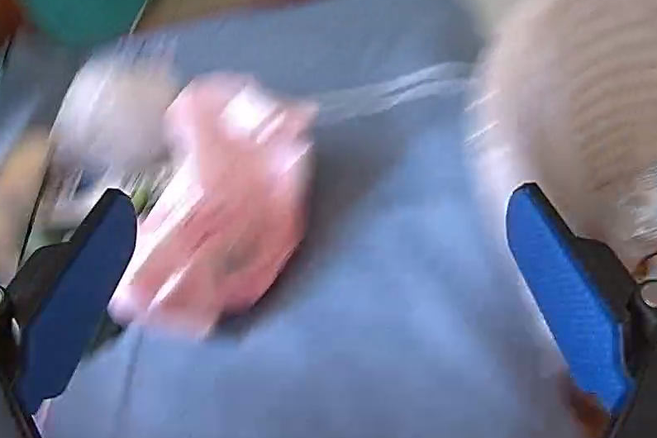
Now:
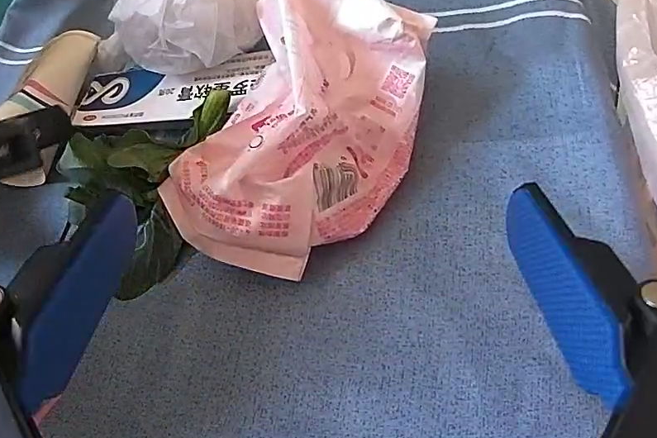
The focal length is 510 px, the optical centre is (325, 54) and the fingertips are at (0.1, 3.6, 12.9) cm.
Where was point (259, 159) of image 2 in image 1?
[167, 242]
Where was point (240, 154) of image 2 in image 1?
[153, 238]
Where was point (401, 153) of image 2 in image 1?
[290, 227]
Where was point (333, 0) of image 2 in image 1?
[226, 103]
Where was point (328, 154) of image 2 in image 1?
[223, 233]
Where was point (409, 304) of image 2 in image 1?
[306, 351]
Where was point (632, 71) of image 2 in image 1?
[477, 144]
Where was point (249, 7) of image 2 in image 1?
[166, 110]
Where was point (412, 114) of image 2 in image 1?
[297, 194]
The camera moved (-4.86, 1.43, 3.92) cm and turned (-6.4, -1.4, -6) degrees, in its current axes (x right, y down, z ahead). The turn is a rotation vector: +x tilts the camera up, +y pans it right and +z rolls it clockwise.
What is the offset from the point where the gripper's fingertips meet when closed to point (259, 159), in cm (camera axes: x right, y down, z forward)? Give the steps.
Match in image 1: (167, 242)
Lens distortion: too large to triangulate
Estimated depth ~ 17.4 cm
Right of the camera = (x - centre x) * depth / focal length = (259 - 325) * 17.4 / 510 = -2.3 cm
Down from the camera = (y - centre y) * depth / focal length = (159 - 54) * 17.4 / 510 = 3.6 cm
Offset = (right, down, depth) - fingertips = (-2.3, 3.6, 17.4) - (0.1, 3.6, 12.9) = (-2.4, 0.0, 4.5) cm
Between the fingers? no
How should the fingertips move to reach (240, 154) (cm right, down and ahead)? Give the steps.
Match in image 1: (153, 238)
Lens distortion: too large to triangulate
Estimated depth ~ 17.7 cm
Right of the camera = (x - centre x) * depth / focal length = (240 - 325) * 17.7 / 510 = -3.0 cm
Down from the camera = (y - centre y) * depth / focal length = (154 - 54) * 17.7 / 510 = 3.5 cm
Offset = (right, down, depth) - fingertips = (-3.0, 3.5, 17.7) - (0.1, 3.6, 12.9) = (-3.1, -0.1, 4.8) cm
Between the fingers? no
